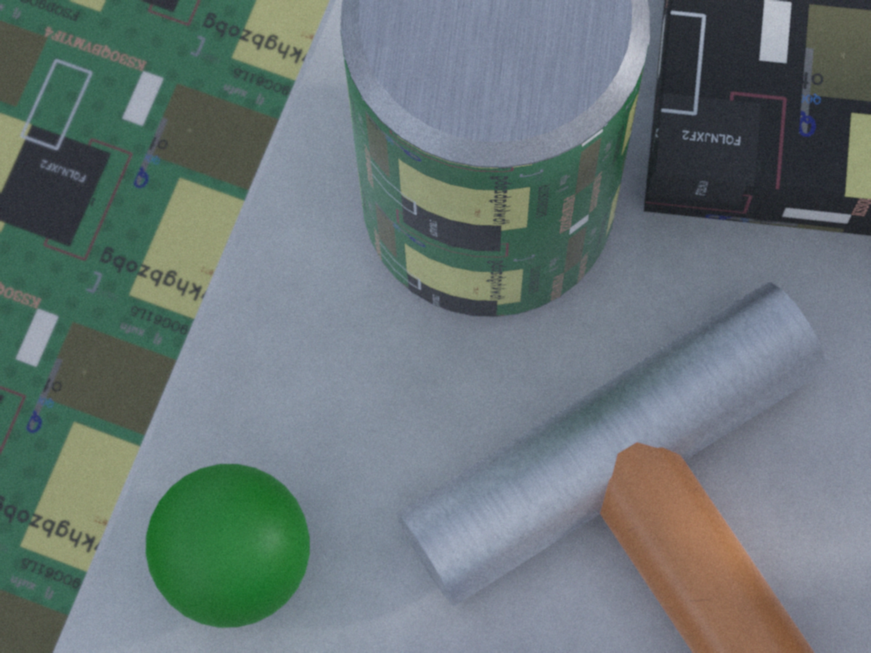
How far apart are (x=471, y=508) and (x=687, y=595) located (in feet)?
0.18

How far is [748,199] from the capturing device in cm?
59.0

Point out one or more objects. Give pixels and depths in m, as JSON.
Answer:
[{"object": "can", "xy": [491, 140], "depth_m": 0.486}]

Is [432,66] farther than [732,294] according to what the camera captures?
No

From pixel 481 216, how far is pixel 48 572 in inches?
40.39

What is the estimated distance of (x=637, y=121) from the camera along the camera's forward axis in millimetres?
616

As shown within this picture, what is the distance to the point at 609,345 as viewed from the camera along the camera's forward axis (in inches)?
23.61

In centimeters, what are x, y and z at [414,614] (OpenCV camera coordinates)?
(-0.5, 7.2, 58.1)

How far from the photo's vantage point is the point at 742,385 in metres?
0.57

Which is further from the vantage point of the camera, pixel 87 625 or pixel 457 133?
pixel 87 625

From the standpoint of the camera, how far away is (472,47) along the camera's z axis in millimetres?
491

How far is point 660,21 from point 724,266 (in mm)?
70

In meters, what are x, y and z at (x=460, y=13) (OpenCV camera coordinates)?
(0.005, -0.066, 0.493)

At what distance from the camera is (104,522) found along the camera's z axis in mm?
1505

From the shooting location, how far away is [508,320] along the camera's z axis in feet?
1.97

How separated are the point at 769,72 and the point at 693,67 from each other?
0.062ft

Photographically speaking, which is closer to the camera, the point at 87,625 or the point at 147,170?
the point at 87,625

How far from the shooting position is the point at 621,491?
0.56 meters
